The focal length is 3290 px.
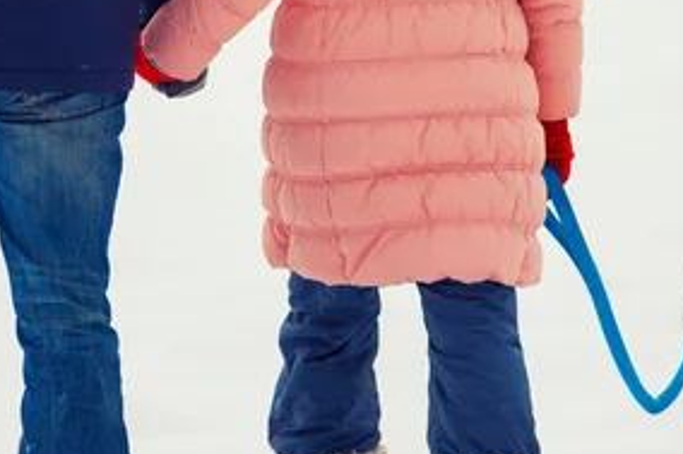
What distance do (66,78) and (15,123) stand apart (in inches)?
5.8

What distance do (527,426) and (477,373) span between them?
0.16m

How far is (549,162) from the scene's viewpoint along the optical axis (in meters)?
6.86

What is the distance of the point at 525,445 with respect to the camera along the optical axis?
618 cm

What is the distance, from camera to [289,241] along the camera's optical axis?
6.36 meters

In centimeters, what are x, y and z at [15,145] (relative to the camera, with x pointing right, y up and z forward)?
(-54, 14, 549)

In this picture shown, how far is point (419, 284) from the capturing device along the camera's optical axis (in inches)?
247

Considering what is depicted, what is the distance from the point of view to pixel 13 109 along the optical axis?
545 centimetres

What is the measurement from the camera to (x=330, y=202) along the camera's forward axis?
6094mm

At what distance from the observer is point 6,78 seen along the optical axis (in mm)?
5320

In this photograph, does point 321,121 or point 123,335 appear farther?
point 123,335

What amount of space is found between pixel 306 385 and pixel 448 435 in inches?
17.5

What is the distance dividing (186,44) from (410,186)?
487 millimetres

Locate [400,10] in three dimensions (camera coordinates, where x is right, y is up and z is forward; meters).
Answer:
(0.11, 0.40, 6.04)

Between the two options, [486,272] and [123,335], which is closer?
[486,272]

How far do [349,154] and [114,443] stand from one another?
73 cm

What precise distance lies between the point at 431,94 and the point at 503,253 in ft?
1.06

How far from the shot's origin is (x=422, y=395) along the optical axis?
394 inches

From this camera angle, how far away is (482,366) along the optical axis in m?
6.15

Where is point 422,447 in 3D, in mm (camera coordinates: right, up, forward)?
(225, -618, 9197)
